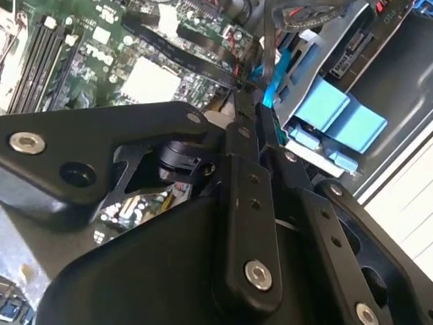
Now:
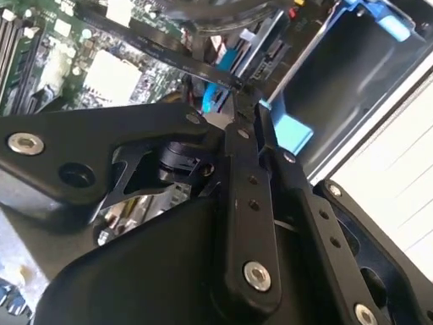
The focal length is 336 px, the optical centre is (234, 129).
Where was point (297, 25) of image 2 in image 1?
[386, 18]
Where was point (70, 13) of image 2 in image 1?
[110, 21]
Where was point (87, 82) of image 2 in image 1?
[124, 90]
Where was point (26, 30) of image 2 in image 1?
[68, 37]
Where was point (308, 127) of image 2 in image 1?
[382, 117]
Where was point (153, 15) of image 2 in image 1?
[197, 21]
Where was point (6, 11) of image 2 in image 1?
[48, 19]
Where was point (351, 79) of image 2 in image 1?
[406, 74]
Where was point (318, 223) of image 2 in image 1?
on the gripper
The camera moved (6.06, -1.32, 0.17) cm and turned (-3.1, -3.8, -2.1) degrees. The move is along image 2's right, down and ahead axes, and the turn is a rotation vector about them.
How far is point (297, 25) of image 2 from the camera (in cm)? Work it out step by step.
In image 1: (386, 18)
Lens distortion: small
Corrected for the turn = (386, 18) rotated by (3.1, 3.8, 2.1) degrees = (422, 0)
Shift in x = 422 - 297 = 125 px
Pixels from centre = 422 - 234 = 188 px
Depth = (focal length * move right - pixels from centre * move ahead) / shift = (336 * 6.06 - 188 * 0.17) / 125 = (2036.16 - 31.96) / 125 = 2004.2 / 125 = 16.0 cm
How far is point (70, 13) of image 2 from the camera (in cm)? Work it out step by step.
In image 1: (110, 21)
Lens distortion: small
Corrected for the turn = (110, 21) rotated by (3.1, 3.8, 2.1) degrees = (137, -1)
Shift in x = 137 - 70 = 67 px
Pixels from centre = 137 - 234 = -97 px
Depth = (focal length * move right - pixels from centre * move ahead) / shift = (336 * 6.06 - (-97) * 0.17) / 67 = (2036.16 - (-16.49)) / 67 = 2052.65 / 67 = 30.6 cm
